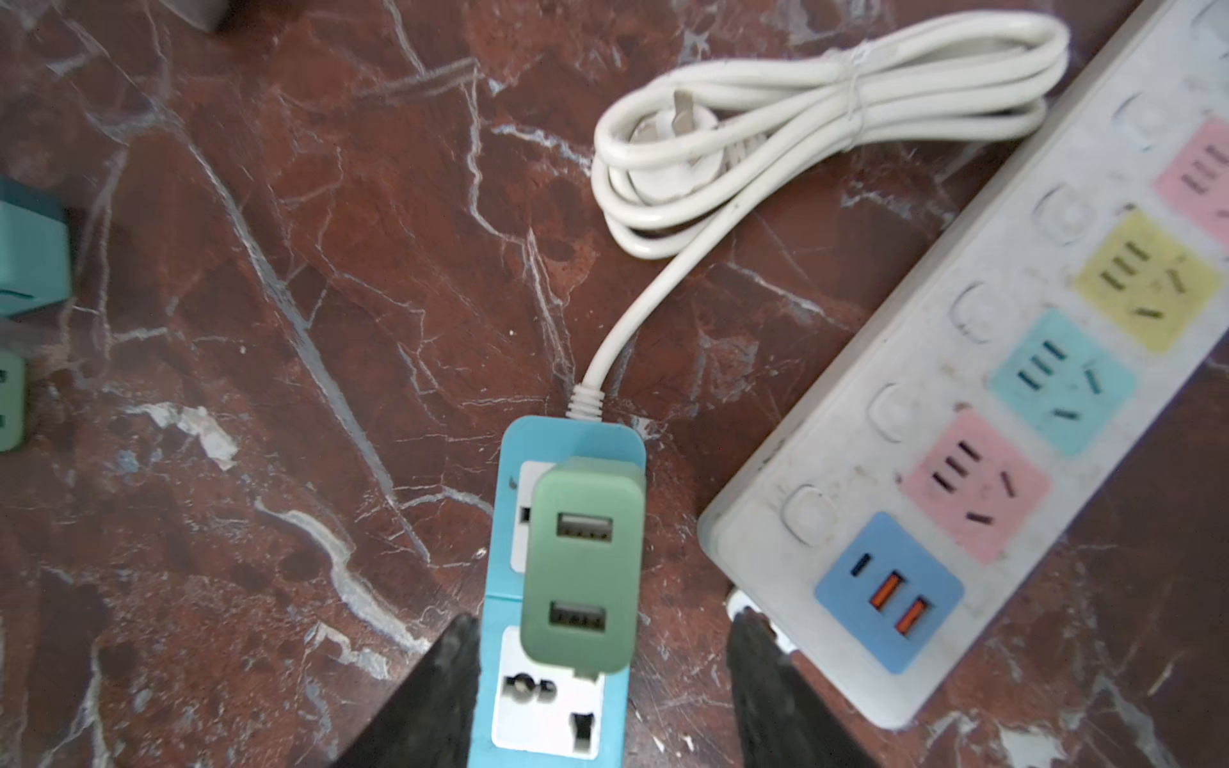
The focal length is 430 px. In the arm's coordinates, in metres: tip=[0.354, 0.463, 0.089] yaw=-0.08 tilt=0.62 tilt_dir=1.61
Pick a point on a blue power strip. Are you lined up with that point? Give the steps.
Blue power strip: pixel (539, 438)
Where the gripper would land if it went straight down: (593, 633)
Error right in the image ≈ -0.022 m
Error up in the image ≈ 0.041 m
Image right, in the arm's axes = (cos(yaw), sin(yaw)) = (cos(-0.08), sin(-0.08)) = (0.997, -0.080)
Image up, in the arm's axes = (-sin(yaw), cos(yaw)) = (0.080, 0.997)
Move = error right × image right + error up × image up = -0.022 × (0.997, -0.080) + 0.041 × (0.080, 0.997) = (-0.019, 0.043) m
Target = tip + move = (0.354, 0.463) + (-0.019, 0.043) = (0.335, 0.506) m
Length of the move = √((-0.019)² + 0.043²) = 0.047 m
Lined up (within 0.02 m)? 0.047 ≥ 0.02, so no
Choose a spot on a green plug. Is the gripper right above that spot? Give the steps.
Green plug: pixel (586, 513)
Where the gripper would land if it went straight down: (593, 633)
Error right in the image ≈ -0.002 m
Error up in the image ≈ 0.024 m
Image right, in the arm's axes = (cos(yaw), sin(yaw)) = (cos(-0.08), sin(-0.08)) = (0.997, -0.080)
Image up, in the arm's axes = (-sin(yaw), cos(yaw)) = (0.080, 0.997)
Move = error right × image right + error up × image up = -0.002 × (0.997, -0.080) + 0.024 × (0.080, 0.997) = (0.000, 0.024) m
Target = tip + move = (0.354, 0.463) + (0.000, 0.024) = (0.354, 0.487) m
Length of the move = √(0.000² + 0.024²) = 0.024 m
Lined up (within 0.02 m)? 0.024 ≥ 0.02, so no
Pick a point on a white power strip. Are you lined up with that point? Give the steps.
White power strip: pixel (885, 521)
Where the gripper would land if it went straight down: (593, 633)
Error right in the image ≈ 0.089 m
Error up in the image ≈ 0.016 m
Image right, in the arm's axes = (cos(yaw), sin(yaw)) = (cos(-0.08), sin(-0.08)) = (0.997, -0.080)
Image up, in the arm's axes = (-sin(yaw), cos(yaw)) = (0.080, 0.997)
Move = error right × image right + error up × image up = 0.089 × (0.997, -0.080) + 0.016 × (0.080, 0.997) = (0.090, 0.009) m
Target = tip + move = (0.354, 0.463) + (0.090, 0.009) = (0.444, 0.472) m
Length of the move = √(0.090² + 0.009²) = 0.090 m
Lined up (within 0.02 m)? 0.090 ≥ 0.02, so no
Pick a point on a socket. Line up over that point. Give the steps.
Socket: pixel (975, 484)
Where the gripper would land if it went straight down: (593, 633)
Error right in the image ≈ 0.117 m
Error up in the image ≈ 0.027 m
Image right, in the arm's axes = (cos(yaw), sin(yaw)) = (cos(-0.08), sin(-0.08)) = (0.997, -0.080)
Image up, in the arm's axes = (-sin(yaw), cos(yaw)) = (0.080, 0.997)
Move = error right × image right + error up × image up = 0.117 × (0.997, -0.080) + 0.027 × (0.080, 0.997) = (0.119, 0.018) m
Target = tip + move = (0.354, 0.463) + (0.119, 0.018) = (0.473, 0.481) m
Length of the move = √(0.119² + 0.018²) = 0.120 m
Lined up before the move (within 0.02 m)? 0.120 ≥ 0.02, so no
